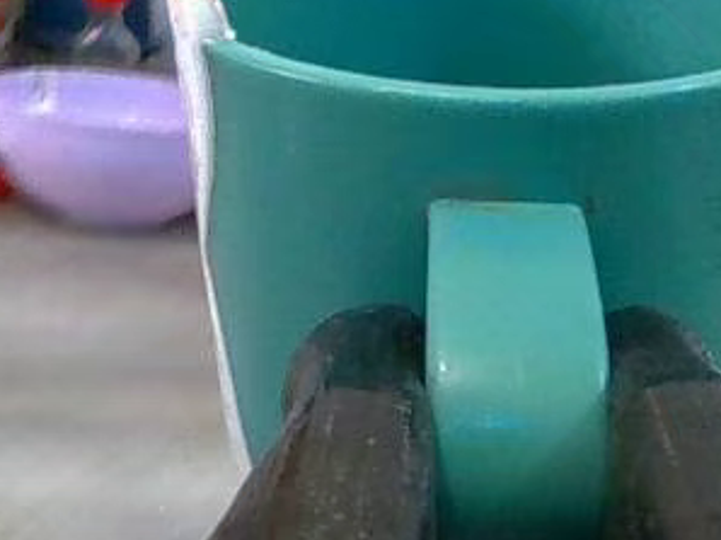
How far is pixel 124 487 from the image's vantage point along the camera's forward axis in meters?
0.29

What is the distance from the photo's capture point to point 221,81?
10.9cm

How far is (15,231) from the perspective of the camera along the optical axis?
49.1cm

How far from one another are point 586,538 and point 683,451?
0.039 feet

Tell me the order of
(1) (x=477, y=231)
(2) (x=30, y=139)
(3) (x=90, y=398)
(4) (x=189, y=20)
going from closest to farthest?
1. (1) (x=477, y=231)
2. (4) (x=189, y=20)
3. (3) (x=90, y=398)
4. (2) (x=30, y=139)

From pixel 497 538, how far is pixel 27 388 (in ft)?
0.97

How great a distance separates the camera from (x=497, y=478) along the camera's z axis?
2.91 inches

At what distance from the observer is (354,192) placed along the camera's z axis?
101 millimetres

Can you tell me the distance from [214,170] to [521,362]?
0.180 feet

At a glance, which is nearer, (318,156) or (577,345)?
(577,345)

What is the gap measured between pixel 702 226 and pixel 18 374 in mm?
297

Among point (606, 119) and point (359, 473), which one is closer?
point (359, 473)

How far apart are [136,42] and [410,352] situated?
569 mm

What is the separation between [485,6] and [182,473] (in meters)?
0.19

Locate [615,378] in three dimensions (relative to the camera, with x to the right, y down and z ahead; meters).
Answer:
(0.021, 0.009, 0.078)

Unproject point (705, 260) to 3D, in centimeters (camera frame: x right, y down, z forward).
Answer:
(3.9, -0.1, 11.0)

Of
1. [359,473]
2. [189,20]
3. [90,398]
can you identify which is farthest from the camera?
[90,398]

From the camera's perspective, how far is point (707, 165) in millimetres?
101

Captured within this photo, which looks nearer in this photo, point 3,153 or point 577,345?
point 577,345

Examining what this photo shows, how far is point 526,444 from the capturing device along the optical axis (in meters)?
0.07

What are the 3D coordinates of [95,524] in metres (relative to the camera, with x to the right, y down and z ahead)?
(-0.074, 0.071, 0.275)

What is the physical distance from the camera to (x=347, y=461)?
0.221 ft

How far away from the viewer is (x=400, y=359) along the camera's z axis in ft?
0.27
